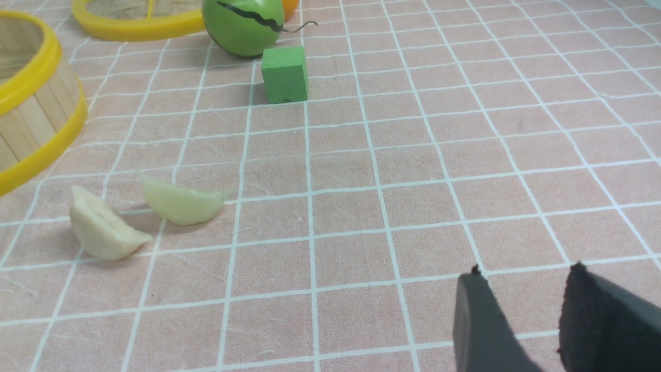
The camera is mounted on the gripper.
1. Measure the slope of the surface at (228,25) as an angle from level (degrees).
87
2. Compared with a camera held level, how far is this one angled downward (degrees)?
43
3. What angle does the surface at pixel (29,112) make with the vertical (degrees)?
1
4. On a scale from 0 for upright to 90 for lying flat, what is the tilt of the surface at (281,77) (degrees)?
0
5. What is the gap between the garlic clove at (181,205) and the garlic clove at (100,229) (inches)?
0.5
